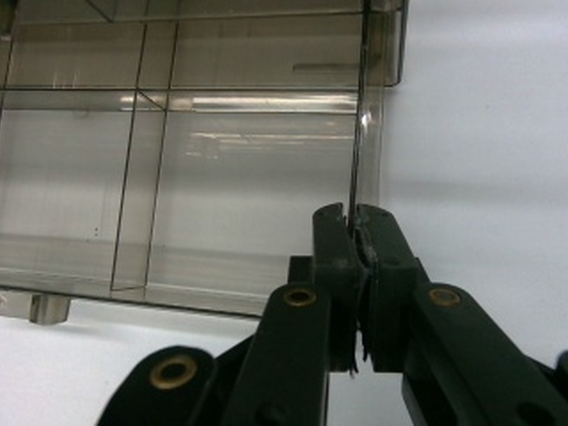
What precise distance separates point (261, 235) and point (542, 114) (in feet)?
0.328

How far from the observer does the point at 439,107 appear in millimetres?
124

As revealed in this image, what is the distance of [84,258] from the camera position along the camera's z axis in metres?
0.150

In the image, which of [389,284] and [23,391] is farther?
[23,391]

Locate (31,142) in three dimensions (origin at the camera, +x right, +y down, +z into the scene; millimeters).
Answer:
(-100, -28, 162)

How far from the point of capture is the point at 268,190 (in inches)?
5.35

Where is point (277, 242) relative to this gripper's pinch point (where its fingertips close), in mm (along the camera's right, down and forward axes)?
(-21, 4, 22)

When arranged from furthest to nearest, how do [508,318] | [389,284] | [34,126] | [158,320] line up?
[34,126] → [158,320] → [508,318] → [389,284]

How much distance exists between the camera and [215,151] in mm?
142

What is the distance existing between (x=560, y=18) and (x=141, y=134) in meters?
0.151

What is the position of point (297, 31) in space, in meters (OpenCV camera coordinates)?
(0.005, -0.065, 0.138)

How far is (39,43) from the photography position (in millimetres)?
165

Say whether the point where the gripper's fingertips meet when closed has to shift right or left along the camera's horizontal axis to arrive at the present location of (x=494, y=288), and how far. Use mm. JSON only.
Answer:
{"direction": "right", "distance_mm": 47}

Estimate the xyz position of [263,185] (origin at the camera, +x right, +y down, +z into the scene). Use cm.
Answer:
(-0.7, -1.0, 13.7)

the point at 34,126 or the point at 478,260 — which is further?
the point at 34,126

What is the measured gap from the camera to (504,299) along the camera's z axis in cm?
11.4

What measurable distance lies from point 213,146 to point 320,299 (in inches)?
3.72

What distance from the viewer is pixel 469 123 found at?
0.122 metres

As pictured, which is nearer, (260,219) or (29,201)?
(260,219)

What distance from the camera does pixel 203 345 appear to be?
13.4 cm

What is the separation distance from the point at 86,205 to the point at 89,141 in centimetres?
2.5

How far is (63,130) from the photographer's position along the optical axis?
0.522 ft

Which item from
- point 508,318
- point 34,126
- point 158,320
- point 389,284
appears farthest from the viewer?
point 34,126

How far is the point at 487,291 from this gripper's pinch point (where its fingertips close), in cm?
4.9

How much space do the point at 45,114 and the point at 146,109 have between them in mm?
45

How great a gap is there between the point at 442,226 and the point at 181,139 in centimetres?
9.7

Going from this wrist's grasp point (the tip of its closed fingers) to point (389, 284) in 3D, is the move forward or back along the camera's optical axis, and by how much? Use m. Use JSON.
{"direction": "back", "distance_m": 0.042}
